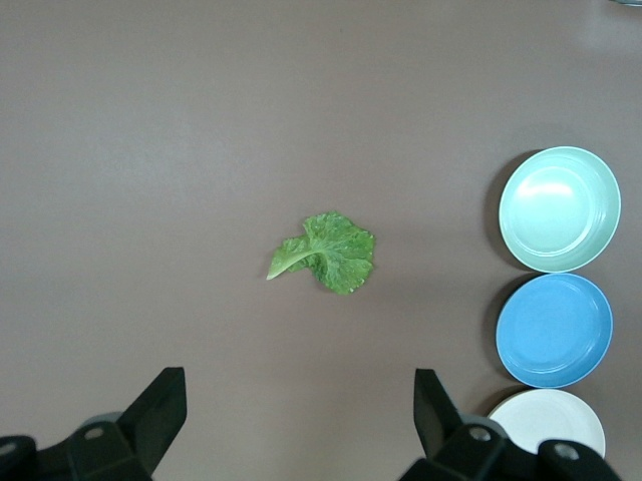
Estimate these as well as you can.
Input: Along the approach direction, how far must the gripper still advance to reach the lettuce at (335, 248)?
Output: 17.3 in forward.
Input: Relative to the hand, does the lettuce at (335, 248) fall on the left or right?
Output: Easy: right.
